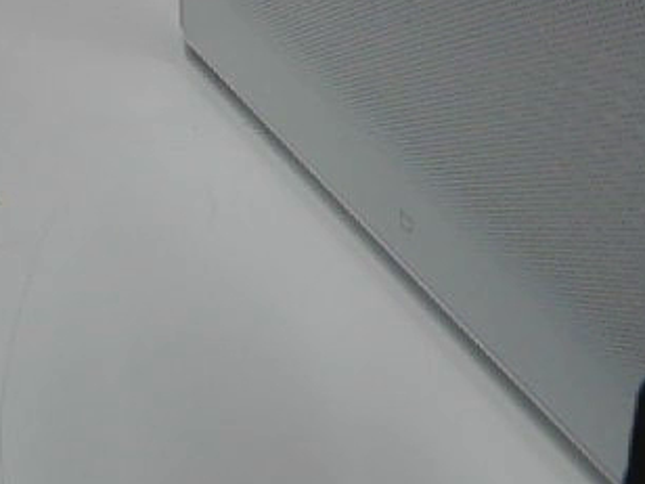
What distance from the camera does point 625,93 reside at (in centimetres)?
30.6

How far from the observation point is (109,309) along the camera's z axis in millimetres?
438

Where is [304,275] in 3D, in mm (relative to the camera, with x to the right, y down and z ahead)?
(-8, 15, 458)

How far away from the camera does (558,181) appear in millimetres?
345

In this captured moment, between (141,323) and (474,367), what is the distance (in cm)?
13.9

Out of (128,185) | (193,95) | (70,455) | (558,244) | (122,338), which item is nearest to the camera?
(558,244)

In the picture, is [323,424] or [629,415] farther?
[323,424]

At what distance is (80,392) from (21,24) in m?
0.240

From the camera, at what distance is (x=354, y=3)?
397 millimetres

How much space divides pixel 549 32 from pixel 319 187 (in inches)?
7.46

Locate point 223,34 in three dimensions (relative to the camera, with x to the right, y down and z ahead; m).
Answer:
(-0.048, -0.101, 0.500)

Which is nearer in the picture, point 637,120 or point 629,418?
point 637,120

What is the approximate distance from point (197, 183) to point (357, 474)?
0.538 ft

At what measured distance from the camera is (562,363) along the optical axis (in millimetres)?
389

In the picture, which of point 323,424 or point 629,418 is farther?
point 323,424

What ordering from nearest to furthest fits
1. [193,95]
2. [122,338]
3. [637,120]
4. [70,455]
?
[637,120] → [70,455] → [122,338] → [193,95]

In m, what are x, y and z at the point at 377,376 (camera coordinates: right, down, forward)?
(0.022, 0.055, 0.427)

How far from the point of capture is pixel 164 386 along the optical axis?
41.5 cm

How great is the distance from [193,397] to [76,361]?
0.052m

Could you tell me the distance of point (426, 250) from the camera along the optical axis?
0.434m

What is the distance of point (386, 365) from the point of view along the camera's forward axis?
0.431 m

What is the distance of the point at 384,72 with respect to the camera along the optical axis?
1.314 ft

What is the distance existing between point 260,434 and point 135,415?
0.050 meters
